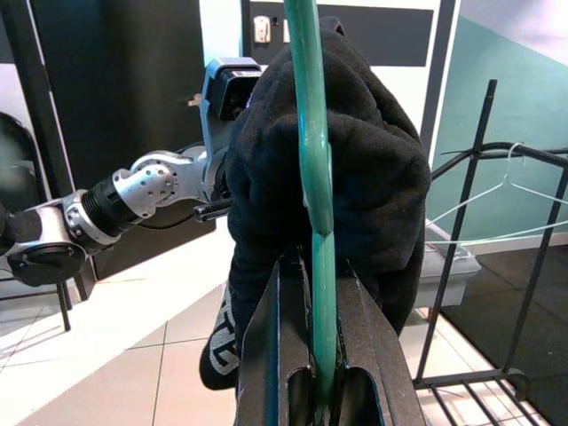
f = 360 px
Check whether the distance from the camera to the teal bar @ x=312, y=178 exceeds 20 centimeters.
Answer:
no
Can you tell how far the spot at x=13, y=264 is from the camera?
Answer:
~33.0 centimeters
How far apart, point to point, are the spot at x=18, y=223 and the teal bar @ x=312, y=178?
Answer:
~36.0 centimeters
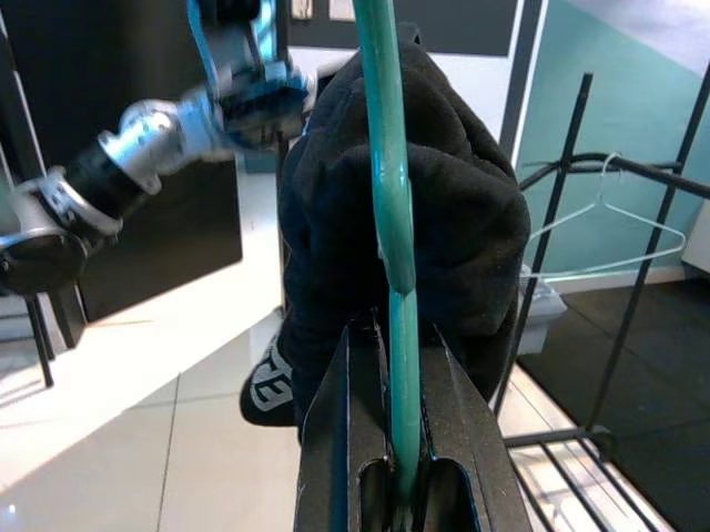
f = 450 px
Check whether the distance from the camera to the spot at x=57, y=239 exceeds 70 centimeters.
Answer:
no
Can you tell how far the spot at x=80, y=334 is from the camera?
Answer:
~109.6 centimeters
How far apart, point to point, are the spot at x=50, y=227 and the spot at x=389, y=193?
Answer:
~36.2 centimeters
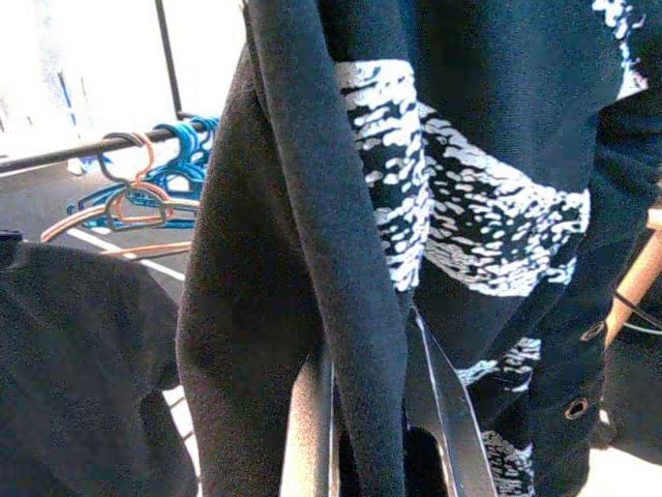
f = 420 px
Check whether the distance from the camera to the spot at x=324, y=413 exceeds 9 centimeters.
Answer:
no
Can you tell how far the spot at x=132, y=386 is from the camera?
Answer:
~52.0 centimeters
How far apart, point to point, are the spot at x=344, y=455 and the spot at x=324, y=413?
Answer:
~0.9 centimeters
